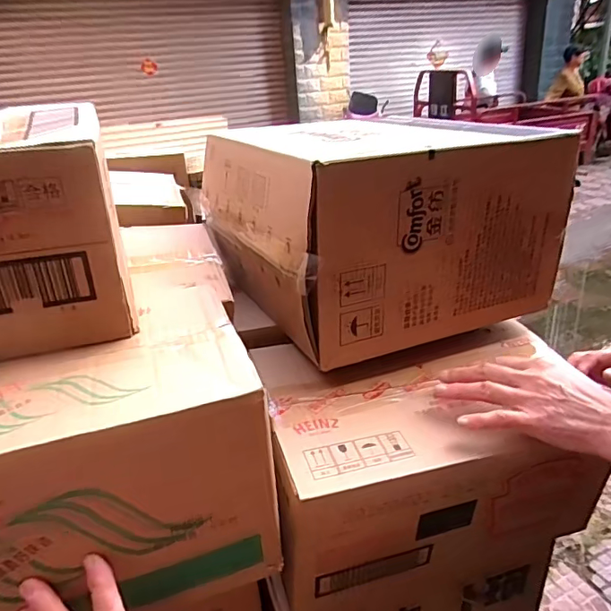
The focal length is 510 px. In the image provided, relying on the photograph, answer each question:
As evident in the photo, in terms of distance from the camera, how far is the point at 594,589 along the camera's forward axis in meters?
1.452

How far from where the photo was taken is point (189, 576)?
0.422 meters

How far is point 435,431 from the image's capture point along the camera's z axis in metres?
0.500

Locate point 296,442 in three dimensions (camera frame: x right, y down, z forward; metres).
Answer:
(-0.009, 0.130, 0.481)

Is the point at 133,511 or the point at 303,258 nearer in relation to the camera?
the point at 133,511

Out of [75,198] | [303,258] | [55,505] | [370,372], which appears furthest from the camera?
[370,372]

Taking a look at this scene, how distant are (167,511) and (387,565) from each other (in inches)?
10.03

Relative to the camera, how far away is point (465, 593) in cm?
59.3

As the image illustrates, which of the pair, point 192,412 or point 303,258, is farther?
point 303,258

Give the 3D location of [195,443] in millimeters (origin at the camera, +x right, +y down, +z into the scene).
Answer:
(-80, 100, 368)

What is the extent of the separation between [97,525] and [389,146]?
465 mm

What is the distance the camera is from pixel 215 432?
0.370 metres

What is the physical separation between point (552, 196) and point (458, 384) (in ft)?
0.841

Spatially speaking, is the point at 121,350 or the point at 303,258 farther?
the point at 303,258

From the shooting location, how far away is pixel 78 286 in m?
0.416

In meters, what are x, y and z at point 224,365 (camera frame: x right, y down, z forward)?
(-0.062, 0.046, 0.389)

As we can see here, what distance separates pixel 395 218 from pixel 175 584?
1.263 ft

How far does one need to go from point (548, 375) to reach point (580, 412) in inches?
1.71

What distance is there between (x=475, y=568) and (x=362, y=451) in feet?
0.779

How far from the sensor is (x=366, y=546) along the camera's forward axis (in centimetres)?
48.7

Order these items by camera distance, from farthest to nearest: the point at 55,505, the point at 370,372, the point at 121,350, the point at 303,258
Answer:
the point at 370,372 > the point at 303,258 > the point at 121,350 > the point at 55,505

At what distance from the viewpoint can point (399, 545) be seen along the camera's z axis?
504mm

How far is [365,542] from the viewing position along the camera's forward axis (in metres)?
0.483
